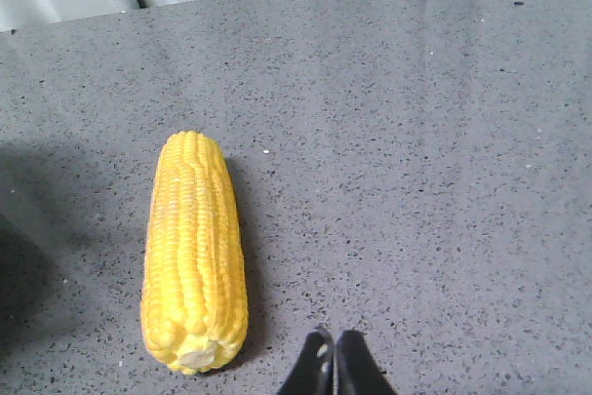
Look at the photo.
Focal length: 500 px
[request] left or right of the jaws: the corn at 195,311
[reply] left
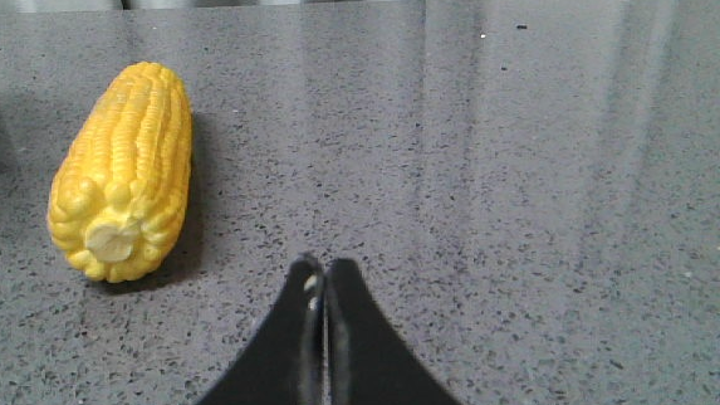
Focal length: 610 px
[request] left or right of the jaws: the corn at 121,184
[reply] left
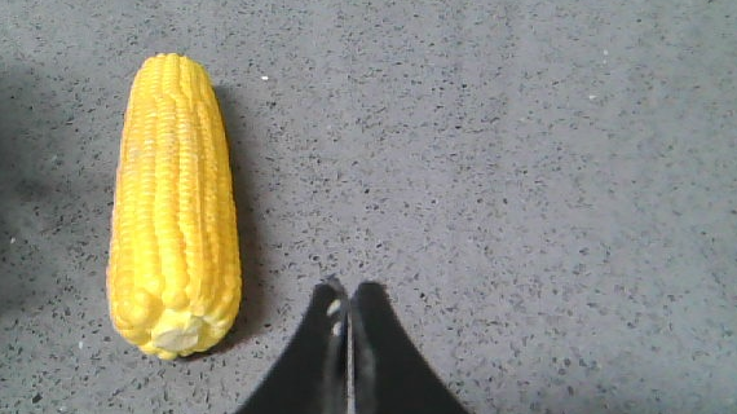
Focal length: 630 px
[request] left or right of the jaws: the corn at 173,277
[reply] left
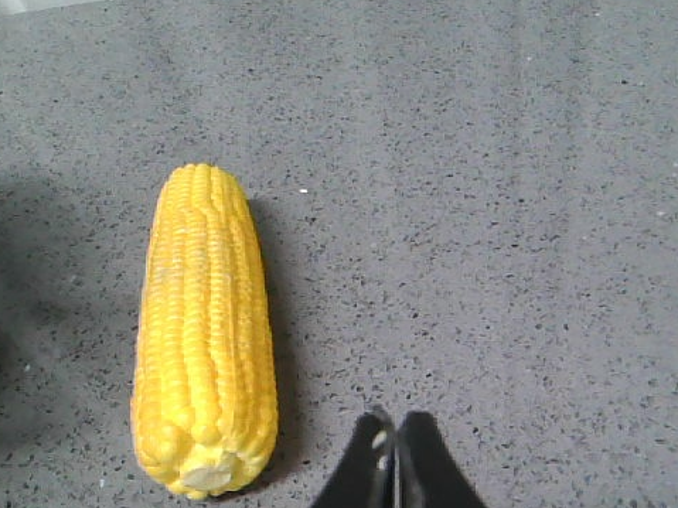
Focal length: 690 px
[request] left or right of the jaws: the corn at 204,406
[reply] left
